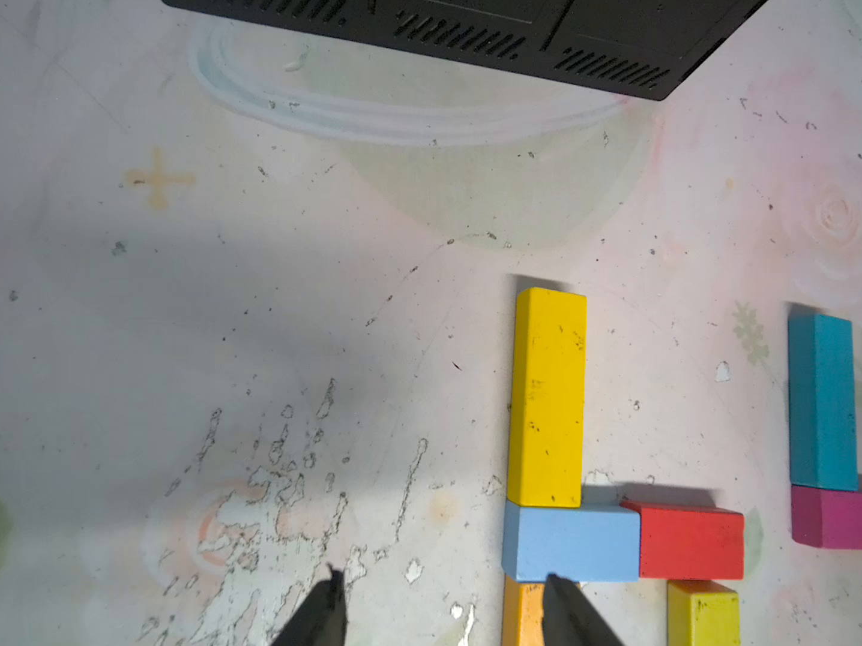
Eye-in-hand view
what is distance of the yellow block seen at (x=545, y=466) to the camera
~17.5 cm
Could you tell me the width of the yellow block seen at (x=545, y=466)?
~3.3 cm
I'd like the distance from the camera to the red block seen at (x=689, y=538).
~19.0 cm
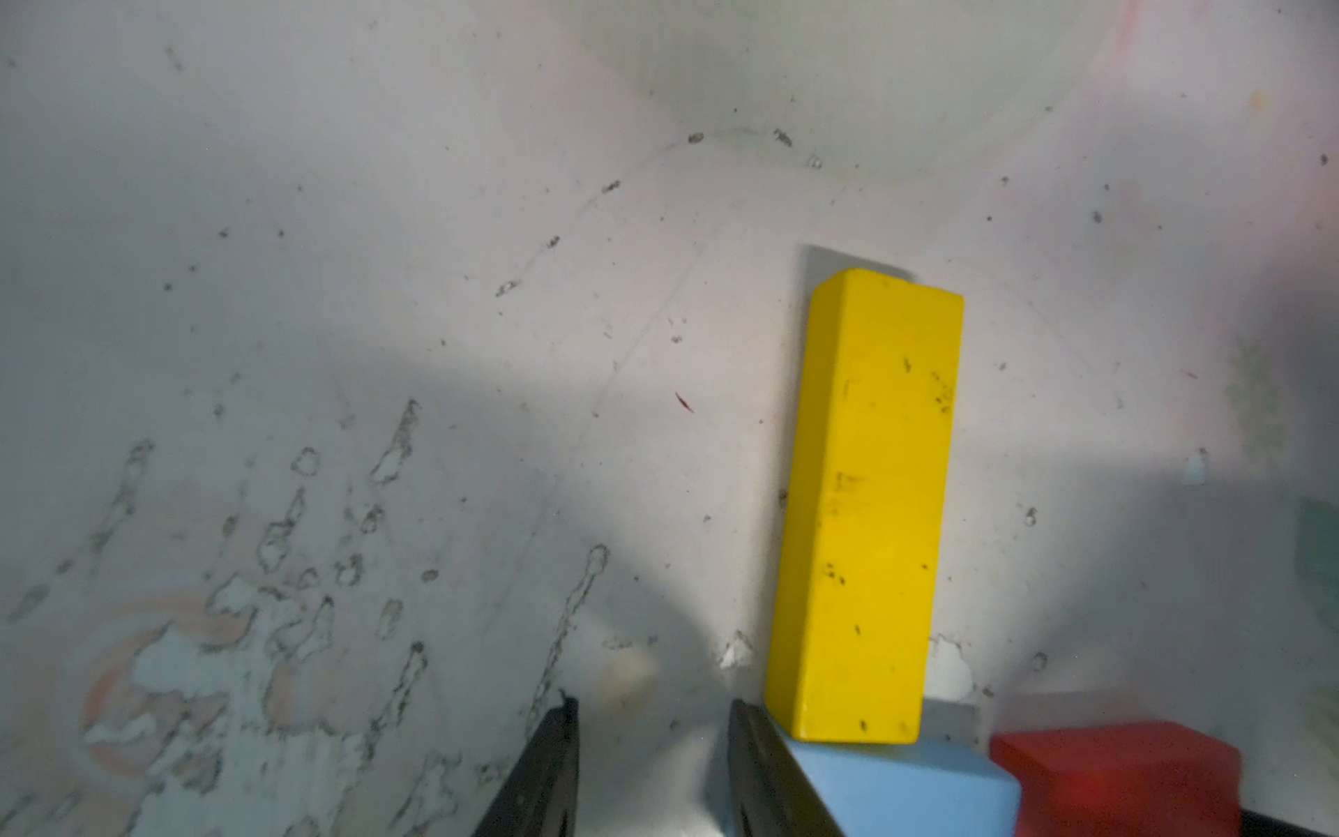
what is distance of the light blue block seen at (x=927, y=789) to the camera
~9.7 cm
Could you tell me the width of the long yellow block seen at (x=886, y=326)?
~3.2 cm
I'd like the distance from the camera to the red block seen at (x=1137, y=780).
~10.2 cm
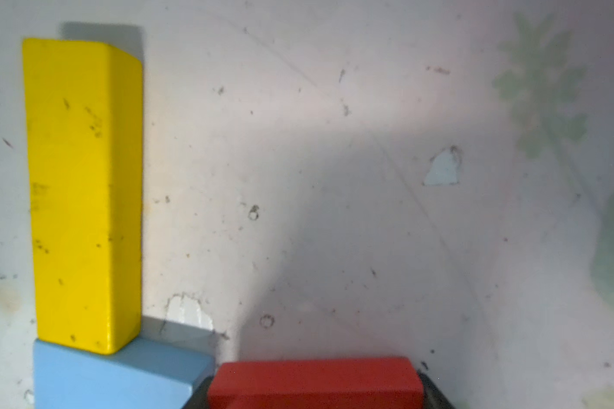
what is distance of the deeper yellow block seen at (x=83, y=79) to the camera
~8.3 cm
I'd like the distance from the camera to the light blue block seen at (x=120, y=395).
~9.6 cm
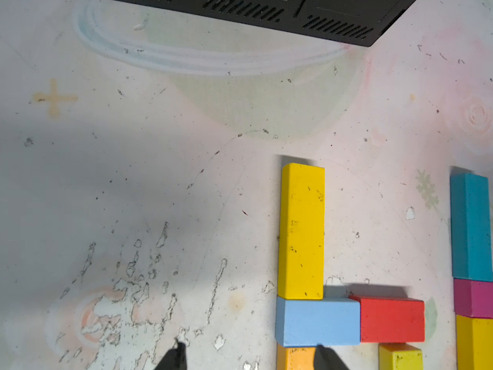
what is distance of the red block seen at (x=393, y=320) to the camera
~19.9 cm
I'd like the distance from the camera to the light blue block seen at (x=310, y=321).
~17.9 cm
